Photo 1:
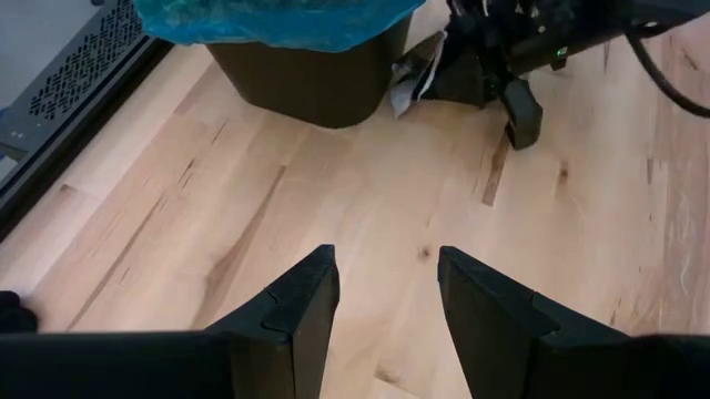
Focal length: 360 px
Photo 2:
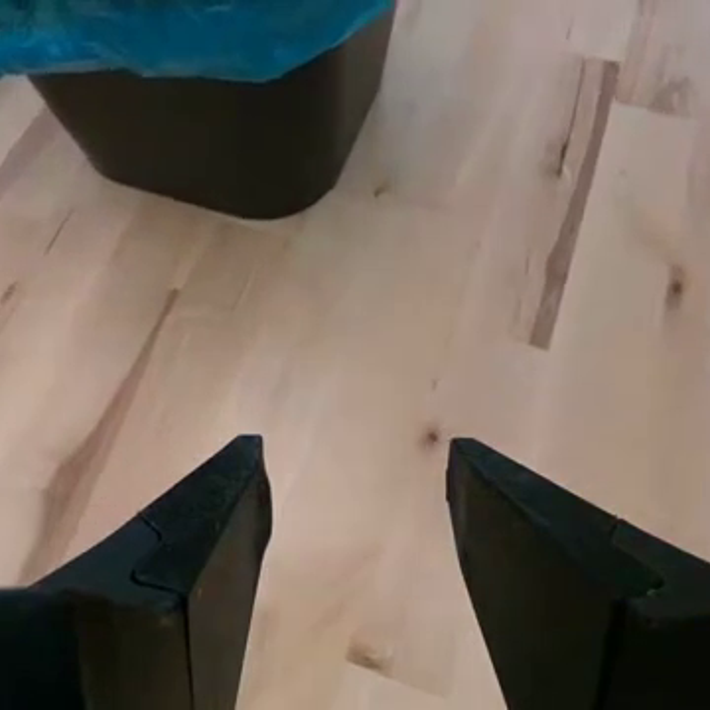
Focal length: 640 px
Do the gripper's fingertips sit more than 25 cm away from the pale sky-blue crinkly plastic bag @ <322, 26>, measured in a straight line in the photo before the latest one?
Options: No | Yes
No
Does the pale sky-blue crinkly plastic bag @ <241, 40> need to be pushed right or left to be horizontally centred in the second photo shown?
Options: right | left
right
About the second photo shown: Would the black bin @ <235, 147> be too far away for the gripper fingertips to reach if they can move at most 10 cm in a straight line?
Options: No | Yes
Yes
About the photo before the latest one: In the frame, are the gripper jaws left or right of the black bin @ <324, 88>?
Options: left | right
right
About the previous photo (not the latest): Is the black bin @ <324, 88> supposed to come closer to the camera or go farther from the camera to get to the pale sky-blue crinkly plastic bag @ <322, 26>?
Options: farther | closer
closer
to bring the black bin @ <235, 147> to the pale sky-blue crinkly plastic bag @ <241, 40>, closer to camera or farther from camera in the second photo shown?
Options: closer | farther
closer
